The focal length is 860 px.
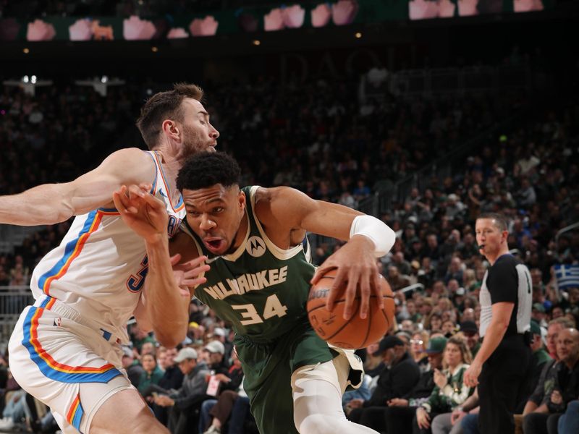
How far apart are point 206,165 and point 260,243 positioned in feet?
1.58

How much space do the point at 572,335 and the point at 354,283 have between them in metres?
4.32

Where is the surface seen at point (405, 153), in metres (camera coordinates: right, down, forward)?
(2.45, -1.34, 18.16)

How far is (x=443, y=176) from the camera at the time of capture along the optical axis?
56.7 ft

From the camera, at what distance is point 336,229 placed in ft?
12.1

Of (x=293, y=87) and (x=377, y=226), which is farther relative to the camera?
(x=293, y=87)

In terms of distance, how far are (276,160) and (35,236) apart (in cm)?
566

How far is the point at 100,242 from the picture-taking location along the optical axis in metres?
3.97

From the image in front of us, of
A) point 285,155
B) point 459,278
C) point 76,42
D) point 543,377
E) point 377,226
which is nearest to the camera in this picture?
point 377,226

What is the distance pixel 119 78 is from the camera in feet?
89.1

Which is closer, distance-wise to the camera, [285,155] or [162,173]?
[162,173]

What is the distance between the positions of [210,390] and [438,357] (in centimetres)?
289

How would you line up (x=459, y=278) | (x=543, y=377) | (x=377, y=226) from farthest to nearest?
(x=459, y=278)
(x=543, y=377)
(x=377, y=226)

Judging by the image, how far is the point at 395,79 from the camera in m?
21.3

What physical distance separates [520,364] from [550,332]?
1148mm

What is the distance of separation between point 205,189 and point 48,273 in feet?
2.72

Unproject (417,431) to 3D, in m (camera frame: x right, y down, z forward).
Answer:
(1.19, 1.99, 7.98)

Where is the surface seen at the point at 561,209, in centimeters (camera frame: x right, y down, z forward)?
(445, -12, 1408)

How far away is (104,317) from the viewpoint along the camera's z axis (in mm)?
4008

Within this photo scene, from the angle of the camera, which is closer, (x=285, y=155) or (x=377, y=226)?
(x=377, y=226)

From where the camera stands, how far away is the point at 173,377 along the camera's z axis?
10.7 meters

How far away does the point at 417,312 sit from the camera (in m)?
11.2

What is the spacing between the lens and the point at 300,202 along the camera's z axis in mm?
3949
